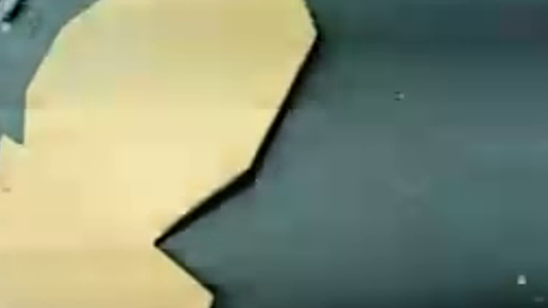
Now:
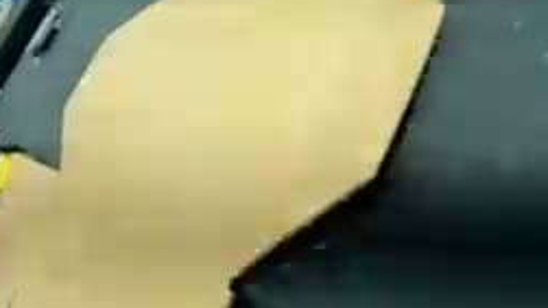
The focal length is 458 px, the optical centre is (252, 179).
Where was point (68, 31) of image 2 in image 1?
[35, 3]
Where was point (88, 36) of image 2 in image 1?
[50, 16]
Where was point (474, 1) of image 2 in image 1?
[346, 31]
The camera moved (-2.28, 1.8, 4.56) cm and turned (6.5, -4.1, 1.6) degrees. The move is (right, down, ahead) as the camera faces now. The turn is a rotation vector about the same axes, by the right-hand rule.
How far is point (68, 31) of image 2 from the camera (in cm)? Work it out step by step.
In image 1: (35, 3)
Lens distortion: too large to triangulate
Depth ≈ 49.3 cm
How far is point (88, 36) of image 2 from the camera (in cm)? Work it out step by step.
In image 1: (50, 16)
Lens distortion: too large to triangulate
Depth ≈ 41.8 cm
